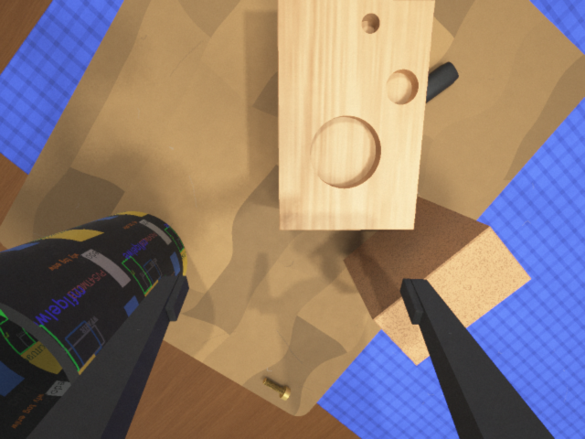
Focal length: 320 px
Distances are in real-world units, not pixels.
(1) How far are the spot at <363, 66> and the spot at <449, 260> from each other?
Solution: approx. 11.9 cm
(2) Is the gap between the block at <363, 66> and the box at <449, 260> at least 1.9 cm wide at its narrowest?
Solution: no
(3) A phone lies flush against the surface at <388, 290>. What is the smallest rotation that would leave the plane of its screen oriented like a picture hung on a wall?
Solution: approx. 0 deg
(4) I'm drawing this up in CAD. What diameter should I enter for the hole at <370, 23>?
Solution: approx. 1.0 cm
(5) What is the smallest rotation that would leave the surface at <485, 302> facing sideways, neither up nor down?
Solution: approx. 90 deg
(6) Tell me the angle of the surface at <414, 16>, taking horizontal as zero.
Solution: approx. 0 deg
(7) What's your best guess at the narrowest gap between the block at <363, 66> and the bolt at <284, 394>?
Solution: approx. 16.1 cm
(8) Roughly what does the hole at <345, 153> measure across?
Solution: approx. 4.3 cm
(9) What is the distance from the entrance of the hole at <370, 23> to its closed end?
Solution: approx. 1.2 cm
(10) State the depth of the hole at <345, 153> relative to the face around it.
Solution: approx. 1.2 cm
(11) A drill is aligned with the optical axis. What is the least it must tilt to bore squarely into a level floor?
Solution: approx. 14 deg
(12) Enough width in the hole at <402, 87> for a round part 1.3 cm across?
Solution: yes
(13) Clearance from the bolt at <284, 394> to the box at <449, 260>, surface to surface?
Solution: approx. 12.2 cm
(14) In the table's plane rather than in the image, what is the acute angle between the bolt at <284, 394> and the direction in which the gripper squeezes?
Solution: approx. 35 deg
